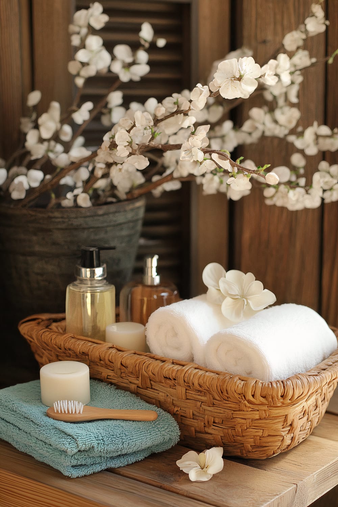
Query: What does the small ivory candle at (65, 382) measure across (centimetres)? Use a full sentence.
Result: Measured across, the small ivory candle at (65, 382) comes to 7 centimetres.
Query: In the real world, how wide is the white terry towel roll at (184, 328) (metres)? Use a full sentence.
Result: A gripper closing on the white terry towel roll at (184, 328) needs an opening of about 0.09 metres.
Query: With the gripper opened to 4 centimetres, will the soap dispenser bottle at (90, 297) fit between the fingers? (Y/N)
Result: N
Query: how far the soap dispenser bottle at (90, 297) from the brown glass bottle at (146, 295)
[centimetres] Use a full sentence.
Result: Taking depth into account, the soap dispenser bottle at (90, 297) and the brown glass bottle at (146, 295) are 9 centimetres apart.
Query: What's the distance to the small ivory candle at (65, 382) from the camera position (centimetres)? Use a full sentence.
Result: Relative to the camera, the small ivory candle at (65, 382) sits at a depth of 111 centimetres.
